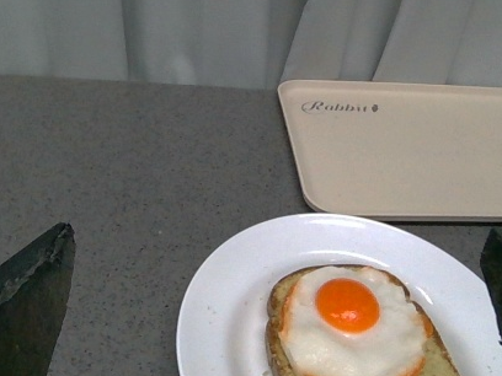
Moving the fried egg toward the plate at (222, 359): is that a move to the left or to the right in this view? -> left
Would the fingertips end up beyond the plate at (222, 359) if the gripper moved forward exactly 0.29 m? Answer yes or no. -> yes
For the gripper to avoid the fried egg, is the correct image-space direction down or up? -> up
